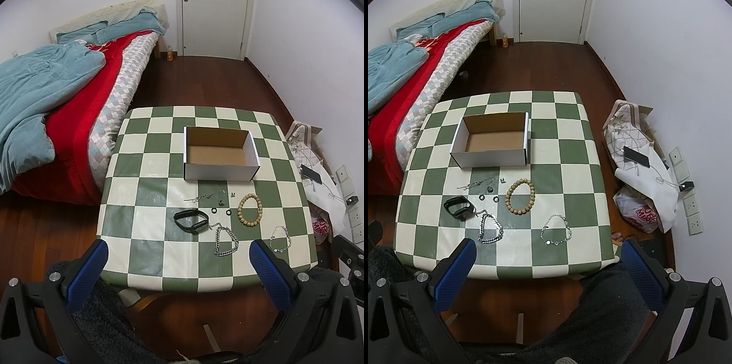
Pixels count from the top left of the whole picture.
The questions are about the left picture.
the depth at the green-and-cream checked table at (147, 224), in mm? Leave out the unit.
362

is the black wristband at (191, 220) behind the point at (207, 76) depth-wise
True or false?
False.

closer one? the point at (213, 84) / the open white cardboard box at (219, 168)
open white cardboard box at (219, 168)

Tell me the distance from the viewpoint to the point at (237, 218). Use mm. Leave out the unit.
368

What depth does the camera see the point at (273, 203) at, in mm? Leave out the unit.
385

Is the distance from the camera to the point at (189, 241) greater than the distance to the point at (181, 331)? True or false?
False.

